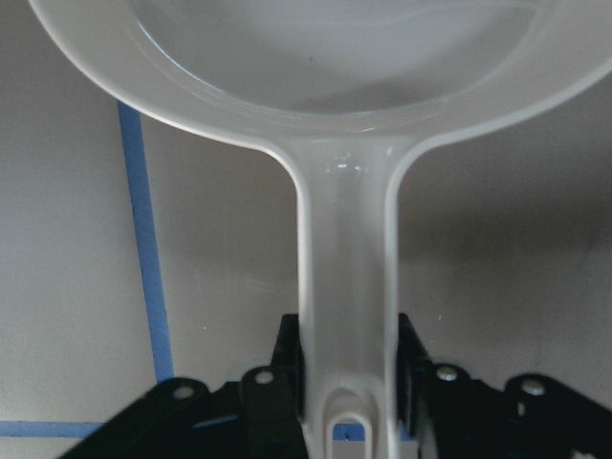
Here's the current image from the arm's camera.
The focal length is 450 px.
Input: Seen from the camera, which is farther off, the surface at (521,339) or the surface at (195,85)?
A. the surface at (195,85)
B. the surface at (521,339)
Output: B
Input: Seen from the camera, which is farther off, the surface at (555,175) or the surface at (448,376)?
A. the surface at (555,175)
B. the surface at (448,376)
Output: A
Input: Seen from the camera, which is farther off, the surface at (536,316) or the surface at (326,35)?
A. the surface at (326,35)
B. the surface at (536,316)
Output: B
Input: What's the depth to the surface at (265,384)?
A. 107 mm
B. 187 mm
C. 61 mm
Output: A
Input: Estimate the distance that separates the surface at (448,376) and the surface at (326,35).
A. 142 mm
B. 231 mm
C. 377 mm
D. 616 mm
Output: A
